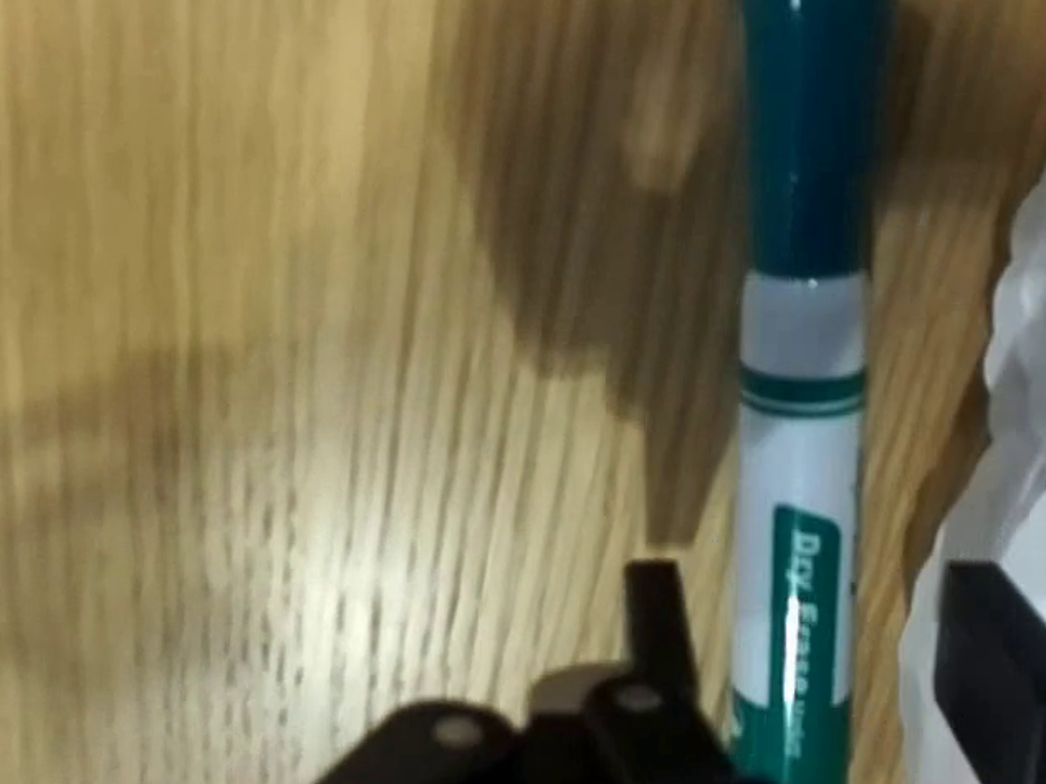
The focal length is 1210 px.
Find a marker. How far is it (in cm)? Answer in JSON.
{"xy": [818, 12], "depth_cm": 13.7}
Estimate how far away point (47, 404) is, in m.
0.17
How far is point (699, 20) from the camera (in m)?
0.15
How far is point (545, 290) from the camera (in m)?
0.16
